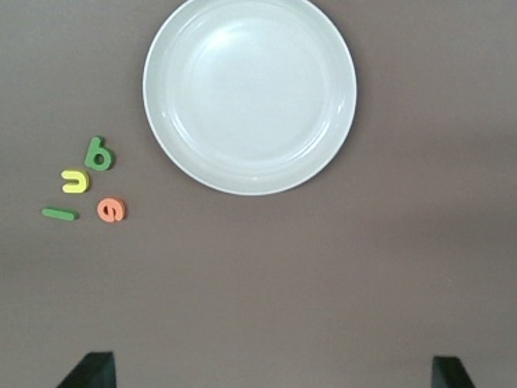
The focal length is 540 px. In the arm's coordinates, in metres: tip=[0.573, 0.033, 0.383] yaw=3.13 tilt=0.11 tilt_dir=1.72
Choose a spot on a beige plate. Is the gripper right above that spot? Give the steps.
Beige plate: pixel (250, 87)
Where the gripper would land: (292, 147)
Offset right in the picture ≈ -0.040 m
Offset up in the picture ≈ 0.060 m
Picture right, in the arm's axes = (cos(yaw), sin(yaw)) = (cos(3.13), sin(3.13)) = (-1.000, 0.012)
Picture up, in the arm's axes = (-sin(yaw), cos(yaw)) = (-0.012, -1.000)
Move = offset right * picture right + offset up * picture up = -0.040 * (-1.000, 0.012) + 0.060 * (-0.012, -1.000) = (0.039, -0.060) m
Goal = tip + move = (0.573, 0.033) + (0.039, -0.060) = (0.612, -0.027) m
Distance to move = sqrt(0.039^2 + (-0.060)^2) = 0.072 m
Lined up (within 0.02 m)? 0.072 >= 0.02, so no
